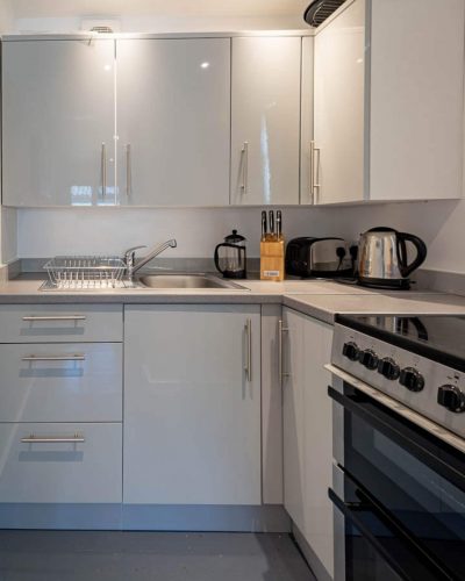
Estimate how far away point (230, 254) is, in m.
2.736
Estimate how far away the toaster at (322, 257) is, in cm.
269.9
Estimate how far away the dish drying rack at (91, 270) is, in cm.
273.0
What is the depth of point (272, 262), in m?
2.594
